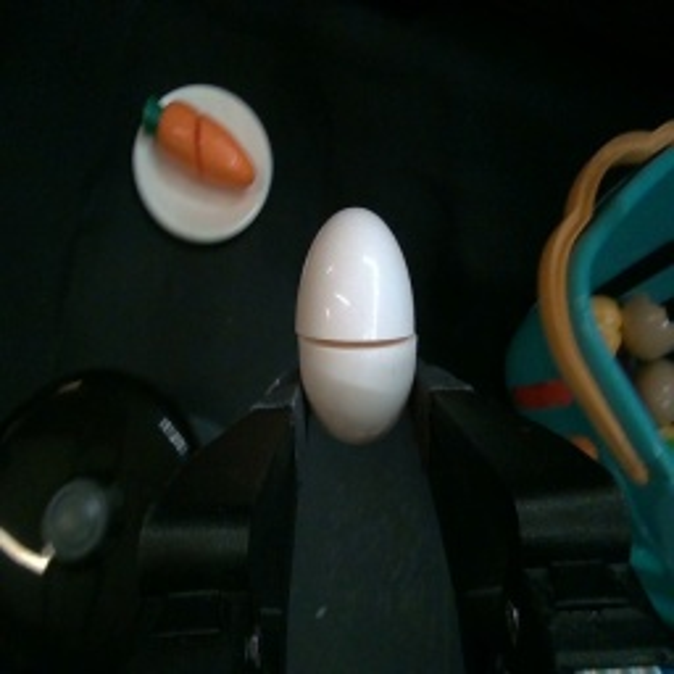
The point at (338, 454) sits 14.9 in from the camera.
